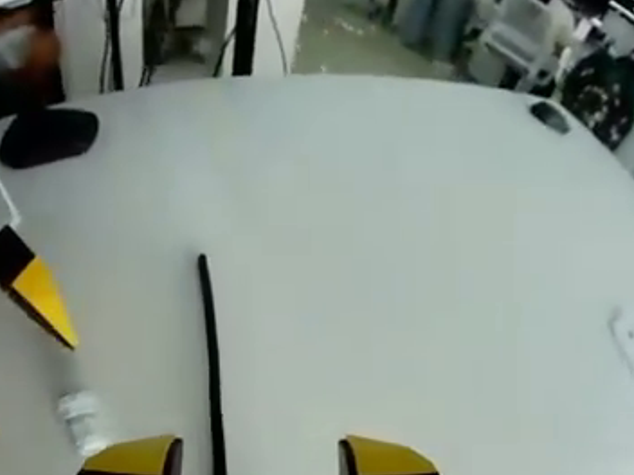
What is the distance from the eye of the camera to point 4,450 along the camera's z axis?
0.406 ft

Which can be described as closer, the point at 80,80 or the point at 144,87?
the point at 144,87

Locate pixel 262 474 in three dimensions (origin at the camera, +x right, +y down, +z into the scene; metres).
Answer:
(-0.023, 0.118, 0.163)

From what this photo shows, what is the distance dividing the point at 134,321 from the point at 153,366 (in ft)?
0.10

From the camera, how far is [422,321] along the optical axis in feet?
0.83

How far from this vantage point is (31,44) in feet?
3.11

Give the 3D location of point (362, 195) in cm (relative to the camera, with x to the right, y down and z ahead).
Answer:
(4.0, -3.6, 32.5)

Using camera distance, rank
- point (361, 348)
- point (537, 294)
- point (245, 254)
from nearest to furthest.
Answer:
point (361, 348)
point (245, 254)
point (537, 294)

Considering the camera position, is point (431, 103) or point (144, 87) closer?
point (144, 87)

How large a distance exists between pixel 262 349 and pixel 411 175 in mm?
237

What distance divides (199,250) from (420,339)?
0.16 metres

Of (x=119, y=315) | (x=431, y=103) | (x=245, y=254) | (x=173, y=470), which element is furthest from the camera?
(x=431, y=103)

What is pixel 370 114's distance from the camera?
43.3cm

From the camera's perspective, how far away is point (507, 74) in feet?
8.09

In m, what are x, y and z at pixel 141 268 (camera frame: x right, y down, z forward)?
(-0.111, 0.020, 0.224)

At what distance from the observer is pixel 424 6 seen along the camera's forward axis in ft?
9.49

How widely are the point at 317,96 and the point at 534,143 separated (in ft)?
1.23

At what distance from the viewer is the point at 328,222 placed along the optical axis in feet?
0.96

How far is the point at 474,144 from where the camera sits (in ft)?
1.50

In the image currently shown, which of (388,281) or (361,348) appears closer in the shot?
(361,348)

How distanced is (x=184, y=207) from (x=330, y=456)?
19.6 cm

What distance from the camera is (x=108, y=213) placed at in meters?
0.25

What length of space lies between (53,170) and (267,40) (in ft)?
5.38
